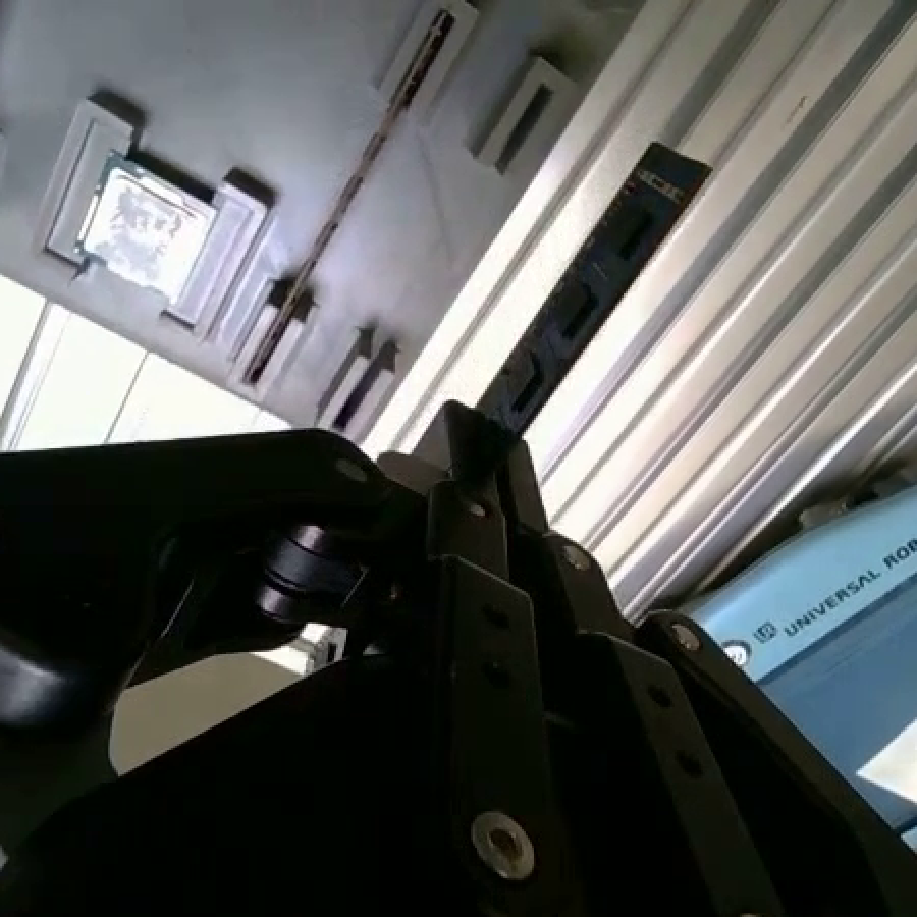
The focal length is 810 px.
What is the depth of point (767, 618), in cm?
33.6
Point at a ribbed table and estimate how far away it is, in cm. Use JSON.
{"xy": [832, 267], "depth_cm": 30.1}
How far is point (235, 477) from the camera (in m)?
0.096
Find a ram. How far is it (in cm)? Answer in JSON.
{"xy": [591, 276], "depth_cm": 13.7}
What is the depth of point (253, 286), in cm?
28.8
